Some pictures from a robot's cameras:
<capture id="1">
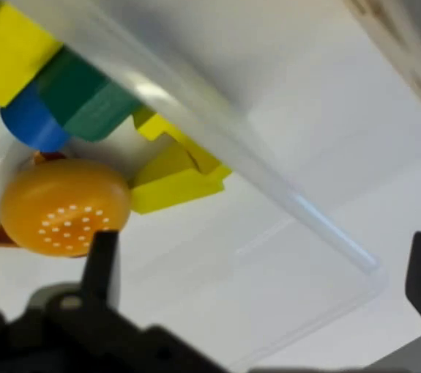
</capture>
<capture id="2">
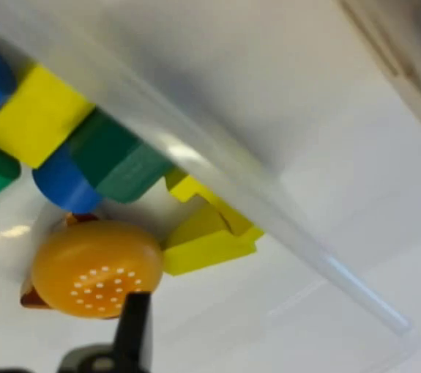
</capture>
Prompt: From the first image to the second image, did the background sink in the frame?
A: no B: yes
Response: B

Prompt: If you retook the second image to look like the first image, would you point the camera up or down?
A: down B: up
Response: A

